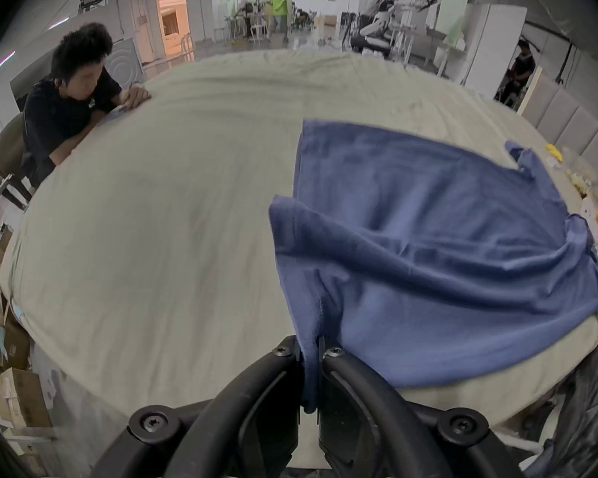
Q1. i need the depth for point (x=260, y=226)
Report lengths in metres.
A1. ~0.184 m

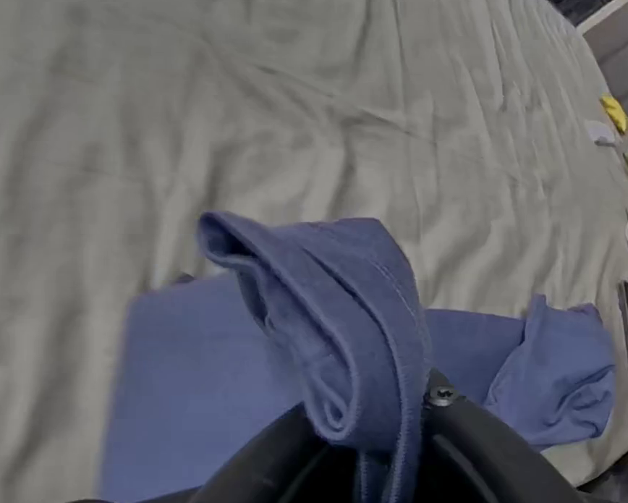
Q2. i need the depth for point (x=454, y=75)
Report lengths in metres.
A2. ~0.459 m

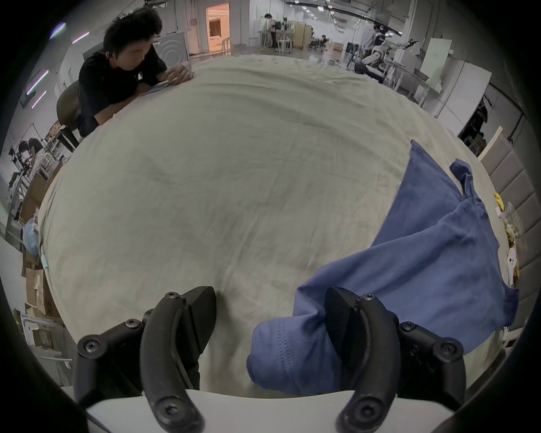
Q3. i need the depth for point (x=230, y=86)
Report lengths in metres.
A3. ~0.264 m

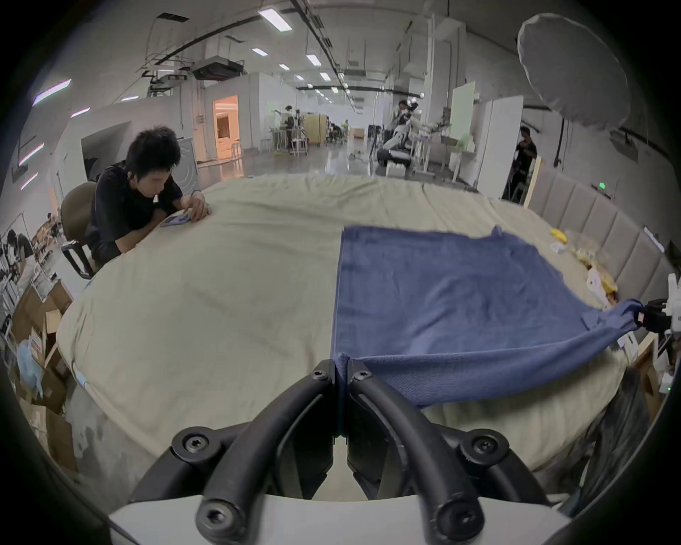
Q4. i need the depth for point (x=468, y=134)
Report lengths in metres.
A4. ~2.594 m

